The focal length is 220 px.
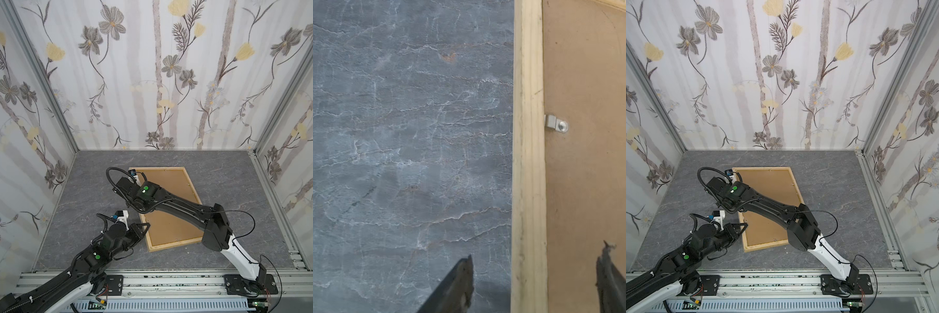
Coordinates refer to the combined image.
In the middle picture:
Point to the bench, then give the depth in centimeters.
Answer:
(348, 129), 28.8 centimeters

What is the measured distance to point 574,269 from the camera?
12.8cm

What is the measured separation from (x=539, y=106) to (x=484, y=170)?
0.13 meters

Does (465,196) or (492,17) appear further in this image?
(492,17)

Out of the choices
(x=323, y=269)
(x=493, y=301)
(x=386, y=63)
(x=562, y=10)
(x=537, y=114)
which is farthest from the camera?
(x=386, y=63)

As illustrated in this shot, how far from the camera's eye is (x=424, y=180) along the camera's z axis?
0.843 feet

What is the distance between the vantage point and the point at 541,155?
0.12 meters

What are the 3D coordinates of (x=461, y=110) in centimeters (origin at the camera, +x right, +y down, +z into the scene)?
(-0.6, -5.0, 26.1)

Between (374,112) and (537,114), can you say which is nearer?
(537,114)

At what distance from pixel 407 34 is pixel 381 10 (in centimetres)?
4.8

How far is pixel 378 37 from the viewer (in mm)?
302

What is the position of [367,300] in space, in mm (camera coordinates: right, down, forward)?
(-90, 128, 250)

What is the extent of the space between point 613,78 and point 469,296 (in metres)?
0.16

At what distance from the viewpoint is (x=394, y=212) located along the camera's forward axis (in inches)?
10.18

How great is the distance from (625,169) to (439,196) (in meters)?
0.18

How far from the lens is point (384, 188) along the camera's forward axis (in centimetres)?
26.6

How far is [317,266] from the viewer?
0.879 ft
